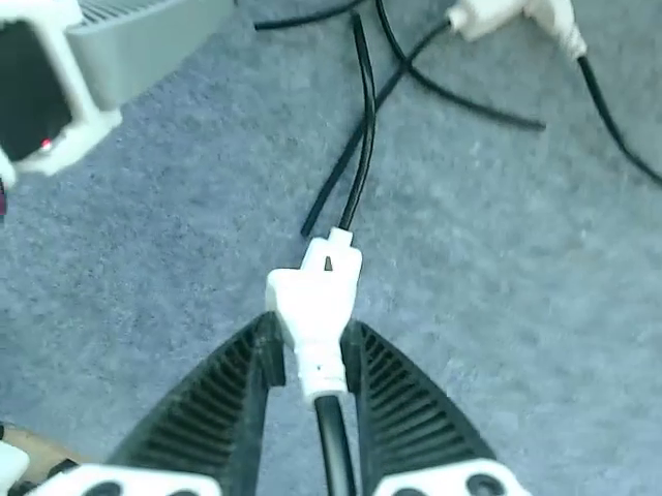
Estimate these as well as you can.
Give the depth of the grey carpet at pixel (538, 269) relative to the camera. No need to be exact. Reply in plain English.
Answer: The grey carpet at pixel (538, 269) is at a depth of 24 cm.
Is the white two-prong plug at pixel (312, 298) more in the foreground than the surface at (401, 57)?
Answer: yes
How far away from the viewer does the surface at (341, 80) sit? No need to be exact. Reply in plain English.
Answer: Seen from the camera, the surface at (341, 80) lies at a depth of 25 cm.
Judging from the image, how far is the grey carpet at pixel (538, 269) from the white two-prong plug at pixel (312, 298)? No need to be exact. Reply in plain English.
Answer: The distance separating the grey carpet at pixel (538, 269) and the white two-prong plug at pixel (312, 298) is roughly 16 cm.
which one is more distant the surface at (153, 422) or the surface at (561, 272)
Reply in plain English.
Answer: Of the surface at (153, 422) and the surface at (561, 272), the one with the larger depth is the surface at (561, 272).
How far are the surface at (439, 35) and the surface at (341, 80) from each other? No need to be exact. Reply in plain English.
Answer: distance from the surface at (439, 35) to the surface at (341, 80) is roughly 6 cm
